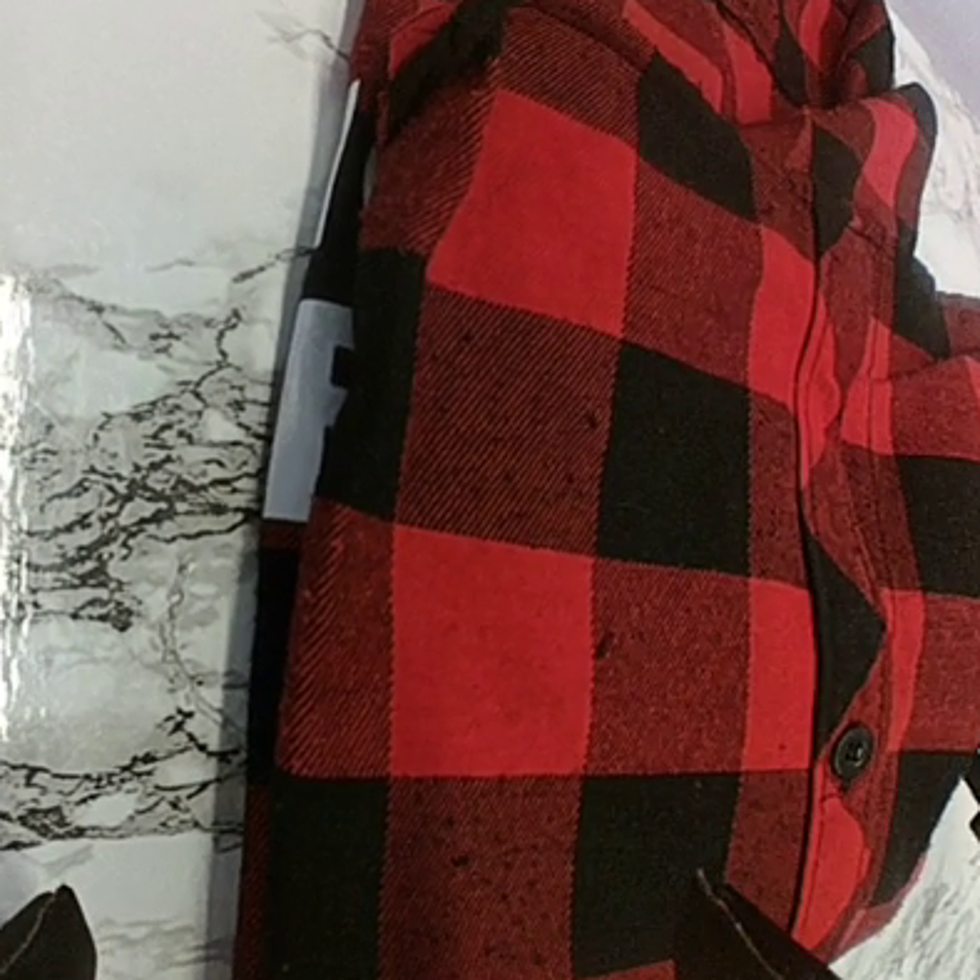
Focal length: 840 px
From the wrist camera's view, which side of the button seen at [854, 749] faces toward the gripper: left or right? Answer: Left
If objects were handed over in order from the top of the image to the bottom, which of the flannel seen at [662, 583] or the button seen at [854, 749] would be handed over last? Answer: The button
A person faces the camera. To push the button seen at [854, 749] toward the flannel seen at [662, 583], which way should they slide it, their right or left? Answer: Right
